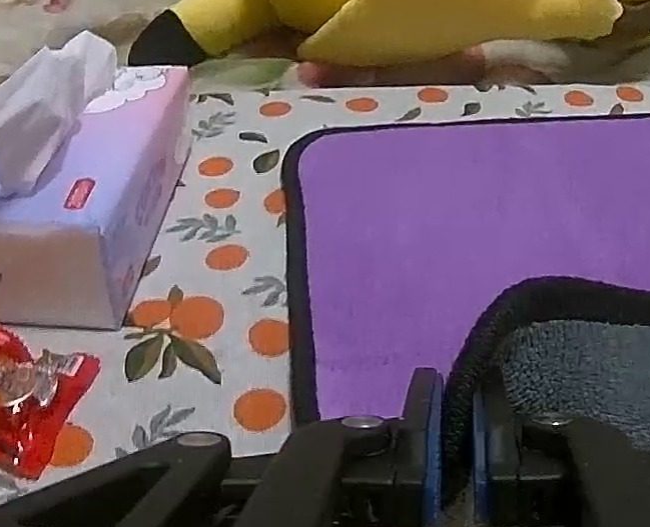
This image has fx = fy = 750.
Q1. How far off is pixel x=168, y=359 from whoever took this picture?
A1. ~0.306 meters.

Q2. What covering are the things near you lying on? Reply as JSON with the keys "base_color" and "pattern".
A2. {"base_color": "white", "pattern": "orange fruits and green-grey leaves"}

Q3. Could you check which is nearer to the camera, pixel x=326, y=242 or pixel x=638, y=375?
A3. Pixel x=638, y=375.

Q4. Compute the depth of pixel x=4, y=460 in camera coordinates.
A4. ~0.260 meters.

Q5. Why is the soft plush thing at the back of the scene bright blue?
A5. It isn't blue; it's yellow with a black tip.

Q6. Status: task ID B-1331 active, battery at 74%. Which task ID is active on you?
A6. B-1331

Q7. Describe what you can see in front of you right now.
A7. My black gripper is holding a folded-over part of a black-edged cloth, with a grey fuzzy side showing next to a flat purple area. To the left are a pastel tissue box with a tissue sticking out and a shiny red wrapper. A yellow plush item with a black tip lies at the back.

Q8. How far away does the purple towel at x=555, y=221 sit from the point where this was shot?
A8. ~0.366 meters.

